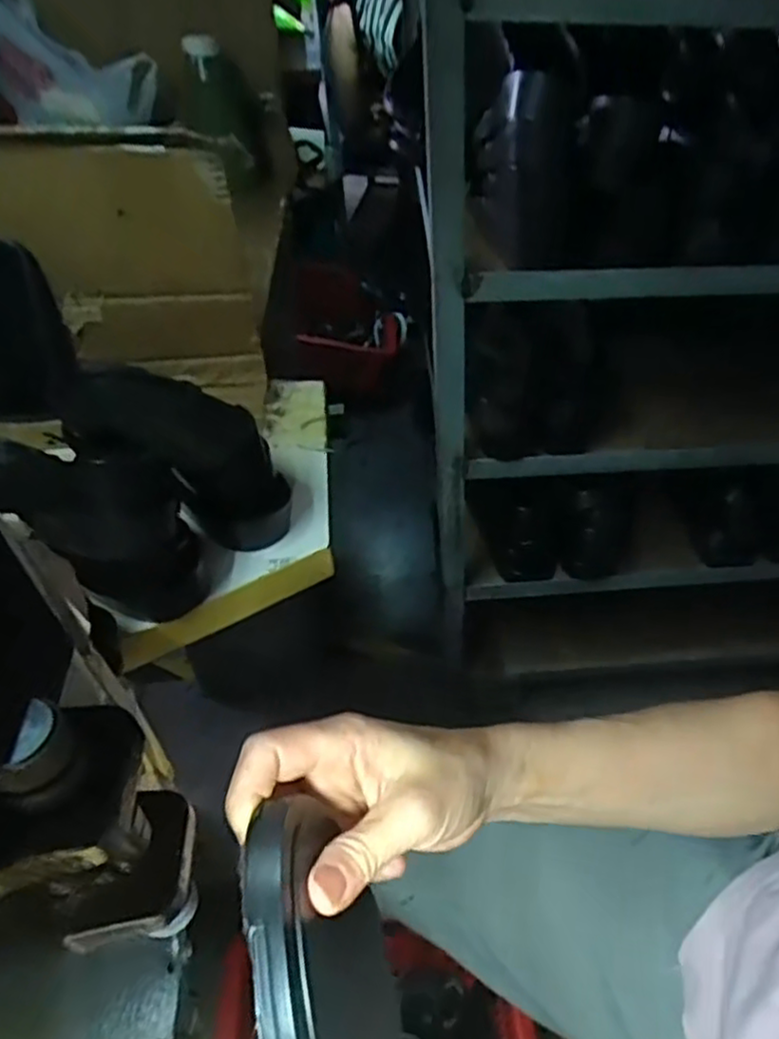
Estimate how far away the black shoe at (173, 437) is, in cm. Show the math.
Edge pixels: (75, 375), (290, 523)
Actual size across the line of sight ≈ 23.1 cm
Size in the image = √((290 − 75)² + (523 − 375)²) = 261 px
Focal length ≈ 690 px
Depth = focal length × actual size ÷ size in the image = 690 × 23.1 ÷ 261 = 61.1 cm
